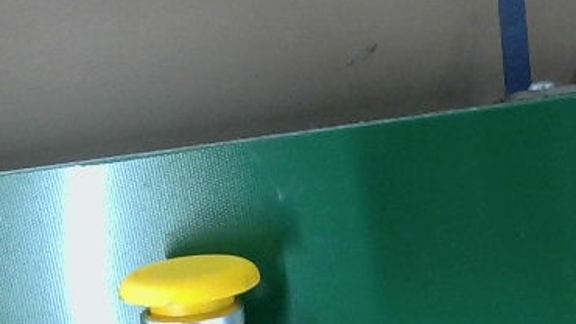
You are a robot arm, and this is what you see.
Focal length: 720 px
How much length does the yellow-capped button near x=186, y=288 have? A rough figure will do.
39 millimetres
